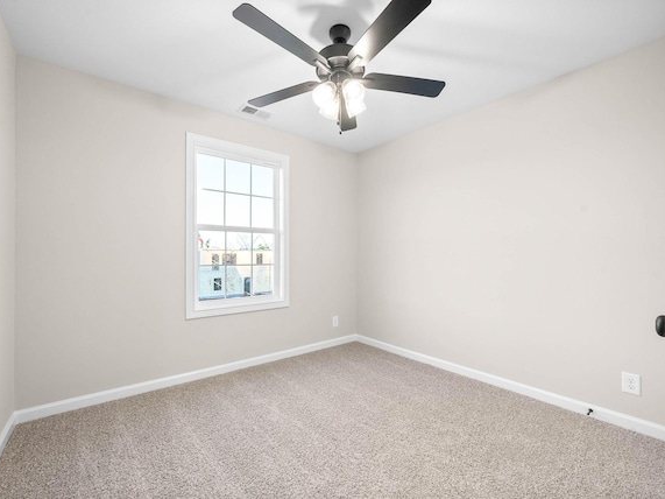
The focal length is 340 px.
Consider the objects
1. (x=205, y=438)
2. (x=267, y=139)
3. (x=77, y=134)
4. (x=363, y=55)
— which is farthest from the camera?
(x=267, y=139)

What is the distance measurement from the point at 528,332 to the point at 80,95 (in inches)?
151

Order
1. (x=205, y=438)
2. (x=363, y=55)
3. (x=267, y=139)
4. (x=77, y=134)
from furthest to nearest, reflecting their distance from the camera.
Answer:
(x=267, y=139) → (x=77, y=134) → (x=205, y=438) → (x=363, y=55)

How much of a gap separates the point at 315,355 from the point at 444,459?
204cm

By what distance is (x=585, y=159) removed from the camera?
7.73 feet

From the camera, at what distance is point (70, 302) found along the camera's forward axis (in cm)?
249

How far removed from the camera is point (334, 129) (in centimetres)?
358

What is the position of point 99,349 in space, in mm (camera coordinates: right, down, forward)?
(-1746, 748, 2600)

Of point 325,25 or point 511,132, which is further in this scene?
point 511,132

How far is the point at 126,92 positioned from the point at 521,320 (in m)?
3.62

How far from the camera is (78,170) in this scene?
2524 mm

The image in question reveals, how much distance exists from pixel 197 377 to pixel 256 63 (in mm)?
2599

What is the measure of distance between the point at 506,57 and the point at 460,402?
97.6 inches

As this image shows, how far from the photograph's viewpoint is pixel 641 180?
2115mm

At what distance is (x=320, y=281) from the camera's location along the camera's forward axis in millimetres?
3973

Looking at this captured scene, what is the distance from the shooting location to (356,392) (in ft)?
9.11

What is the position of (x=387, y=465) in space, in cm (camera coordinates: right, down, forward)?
(30, 116, 182)

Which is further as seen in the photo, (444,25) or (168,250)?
(168,250)

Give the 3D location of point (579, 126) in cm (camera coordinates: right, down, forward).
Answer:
(176, -87, 239)

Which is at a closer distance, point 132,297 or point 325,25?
point 325,25

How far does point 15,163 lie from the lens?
231cm

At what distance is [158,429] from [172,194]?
71.2 inches

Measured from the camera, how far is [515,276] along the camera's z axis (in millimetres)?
2753
